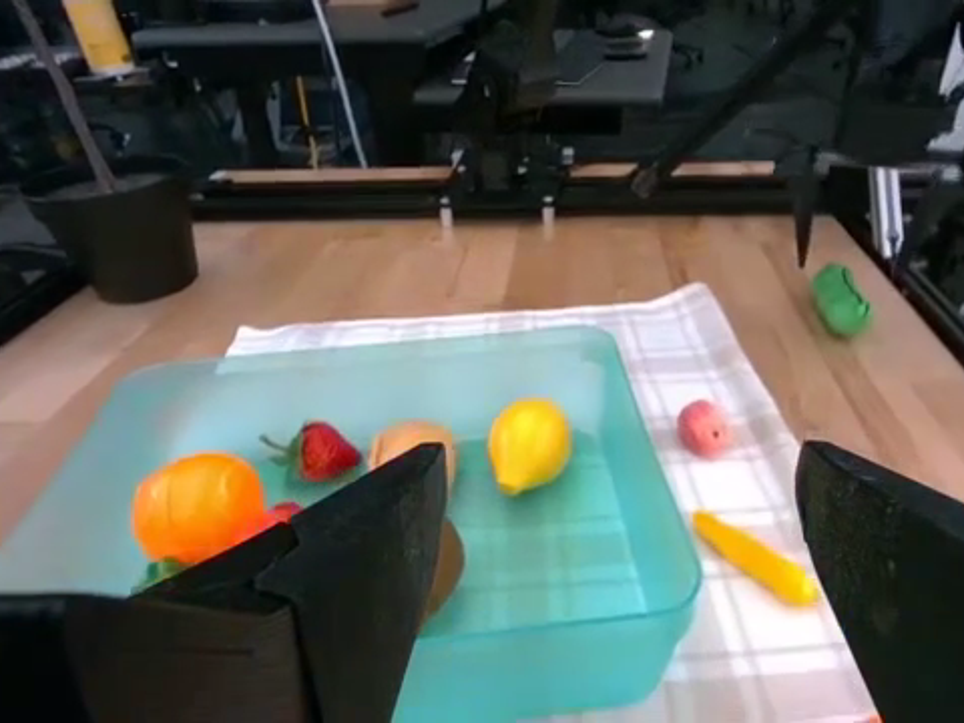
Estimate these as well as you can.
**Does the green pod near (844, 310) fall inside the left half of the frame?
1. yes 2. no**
2.

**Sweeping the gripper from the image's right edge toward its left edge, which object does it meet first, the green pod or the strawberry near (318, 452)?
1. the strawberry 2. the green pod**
2.

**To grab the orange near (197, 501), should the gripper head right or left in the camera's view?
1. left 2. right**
1.

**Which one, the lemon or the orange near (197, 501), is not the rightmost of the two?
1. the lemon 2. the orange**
2.

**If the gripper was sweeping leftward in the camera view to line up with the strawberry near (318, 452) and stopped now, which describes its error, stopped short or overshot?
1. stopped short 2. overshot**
1.

